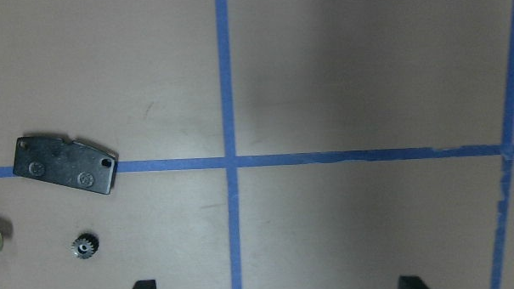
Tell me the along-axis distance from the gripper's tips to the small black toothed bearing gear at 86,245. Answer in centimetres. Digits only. 19.5
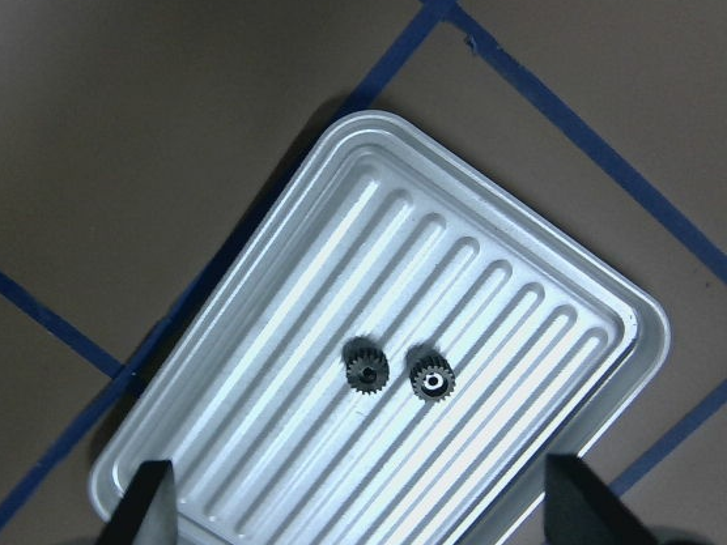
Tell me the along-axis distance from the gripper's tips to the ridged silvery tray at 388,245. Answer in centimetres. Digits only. 14.3
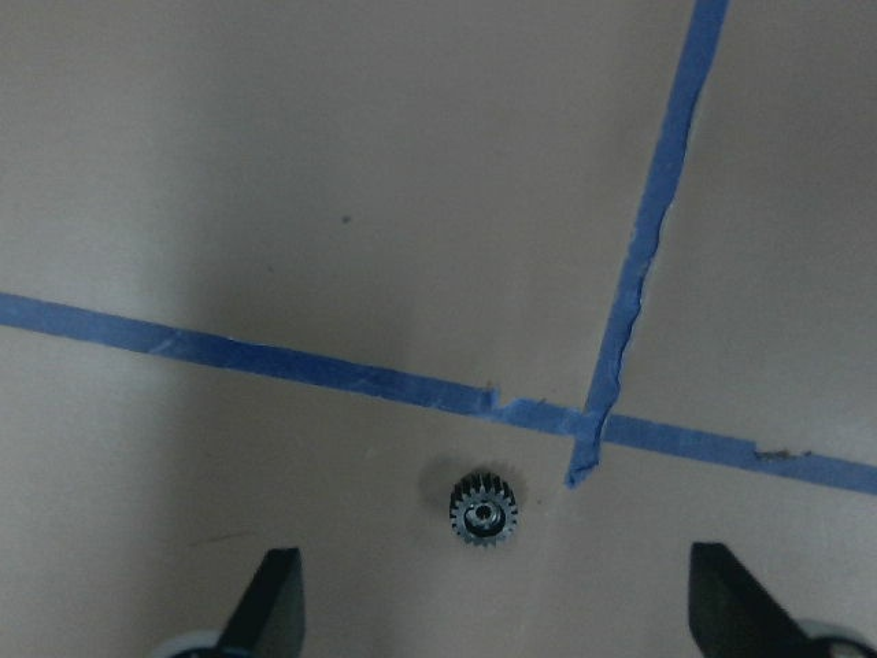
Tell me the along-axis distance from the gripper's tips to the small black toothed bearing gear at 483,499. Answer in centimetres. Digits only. 4.2
